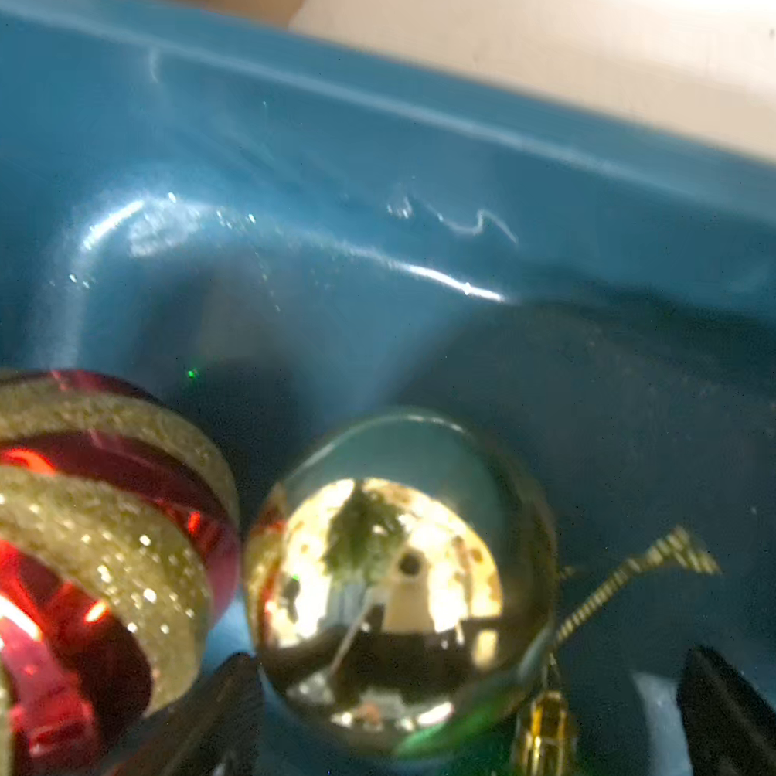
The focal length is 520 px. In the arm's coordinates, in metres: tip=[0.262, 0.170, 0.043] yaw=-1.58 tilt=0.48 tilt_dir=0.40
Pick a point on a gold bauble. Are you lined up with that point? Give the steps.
Gold bauble: pixel (400, 583)
Going straight down, the gripper lands at: (462, 685)
Gap right in the picture: about -0.006 m
Gap up in the picture: about 0.023 m
Picture right, in the arm's axes = (cos(yaw), sin(yaw)) = (cos(-1.58), sin(-1.58)) = (-0.009, -1.000)
Picture up, in the arm's axes = (-sin(yaw), cos(yaw)) = (1.000, -0.009)
Move = gap right * picture right + gap up * picture up = -0.006 * (-0.009, -1.000) + 0.023 * (1.000, -0.009) = (0.023, 0.006) m
Goal = tip + move = (0.262, 0.170) + (0.023, 0.006) = (0.285, 0.176) m
Distance to move = sqrt(0.023^2 + 0.006^2) = 0.024 m
Lined up (within 0.02 m)? 0.024 >= 0.02, so no
